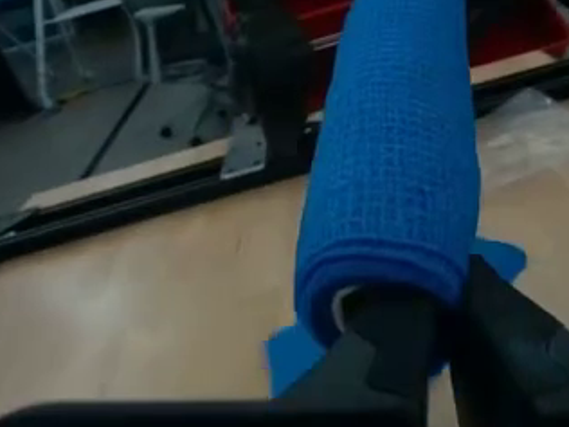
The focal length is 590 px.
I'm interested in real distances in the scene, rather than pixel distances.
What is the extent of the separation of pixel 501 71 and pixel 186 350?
519 millimetres

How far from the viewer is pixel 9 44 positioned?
460.5 centimetres

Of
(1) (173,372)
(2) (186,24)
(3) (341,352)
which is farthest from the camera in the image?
(2) (186,24)

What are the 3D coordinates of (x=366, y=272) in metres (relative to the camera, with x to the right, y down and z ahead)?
(0.012, 0.009, 0.086)

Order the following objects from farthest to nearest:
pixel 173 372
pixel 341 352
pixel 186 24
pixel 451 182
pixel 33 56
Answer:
pixel 33 56 → pixel 186 24 → pixel 173 372 → pixel 451 182 → pixel 341 352

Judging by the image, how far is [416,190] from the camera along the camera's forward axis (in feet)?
0.306

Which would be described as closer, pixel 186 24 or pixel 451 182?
pixel 451 182

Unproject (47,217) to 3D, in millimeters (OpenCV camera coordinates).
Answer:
(-274, 3, 747)

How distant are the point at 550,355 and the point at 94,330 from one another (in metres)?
0.509

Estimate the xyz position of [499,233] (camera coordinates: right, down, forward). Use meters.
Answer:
(0.173, 0.017, 0.450)

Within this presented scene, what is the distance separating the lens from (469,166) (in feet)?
0.339

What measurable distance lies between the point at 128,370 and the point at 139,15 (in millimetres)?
2759

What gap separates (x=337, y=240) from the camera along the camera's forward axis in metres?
0.090

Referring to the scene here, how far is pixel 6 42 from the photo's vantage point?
4598 mm

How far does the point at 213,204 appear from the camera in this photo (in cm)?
66.7

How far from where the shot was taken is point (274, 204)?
2.032 feet

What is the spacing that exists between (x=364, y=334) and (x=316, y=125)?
0.605m

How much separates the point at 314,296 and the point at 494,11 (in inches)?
7.52

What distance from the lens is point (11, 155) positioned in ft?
12.456

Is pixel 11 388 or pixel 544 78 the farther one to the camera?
pixel 544 78

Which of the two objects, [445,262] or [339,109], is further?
[339,109]

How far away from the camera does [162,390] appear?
1.431ft

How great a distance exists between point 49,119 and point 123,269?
4019 mm
